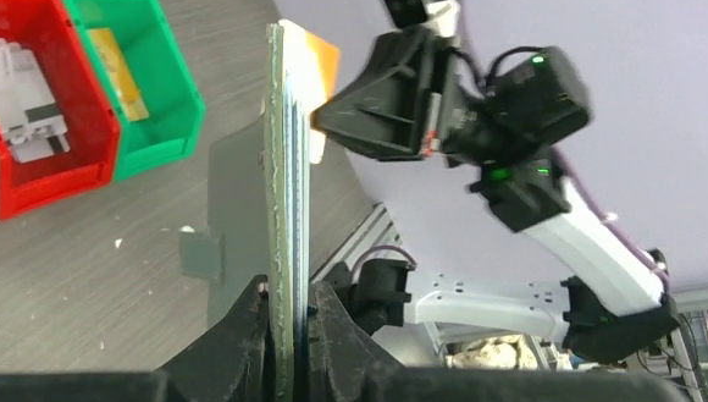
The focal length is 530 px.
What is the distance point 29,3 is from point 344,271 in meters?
0.566

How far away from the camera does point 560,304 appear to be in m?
0.646

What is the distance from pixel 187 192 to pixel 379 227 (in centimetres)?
44.4

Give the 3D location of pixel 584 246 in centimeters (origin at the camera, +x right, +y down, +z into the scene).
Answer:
(22.4, 4.5, 54.2)

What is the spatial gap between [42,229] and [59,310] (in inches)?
3.07

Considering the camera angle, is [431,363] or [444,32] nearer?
[444,32]

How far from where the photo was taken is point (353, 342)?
94 mm

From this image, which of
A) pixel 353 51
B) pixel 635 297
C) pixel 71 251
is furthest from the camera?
pixel 353 51

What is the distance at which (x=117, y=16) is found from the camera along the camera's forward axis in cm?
55.1

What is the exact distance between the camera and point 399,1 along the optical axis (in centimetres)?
43.7

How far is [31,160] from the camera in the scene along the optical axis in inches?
18.20

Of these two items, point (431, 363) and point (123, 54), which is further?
point (431, 363)

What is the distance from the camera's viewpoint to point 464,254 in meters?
1.003

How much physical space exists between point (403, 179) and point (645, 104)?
385 mm

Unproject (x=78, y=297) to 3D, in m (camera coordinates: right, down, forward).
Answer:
(-0.261, 0.091, 0.471)

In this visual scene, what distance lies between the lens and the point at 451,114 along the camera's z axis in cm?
42.2

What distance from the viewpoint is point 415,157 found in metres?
0.409

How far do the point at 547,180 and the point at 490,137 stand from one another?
76 mm

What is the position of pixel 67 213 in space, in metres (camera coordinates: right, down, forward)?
(-0.279, 0.012, 0.486)

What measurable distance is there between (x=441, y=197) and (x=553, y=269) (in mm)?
228

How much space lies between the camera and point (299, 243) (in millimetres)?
108

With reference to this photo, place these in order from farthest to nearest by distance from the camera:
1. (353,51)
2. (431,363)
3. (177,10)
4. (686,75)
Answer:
(431,363), (353,51), (686,75), (177,10)

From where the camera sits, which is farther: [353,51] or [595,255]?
[353,51]
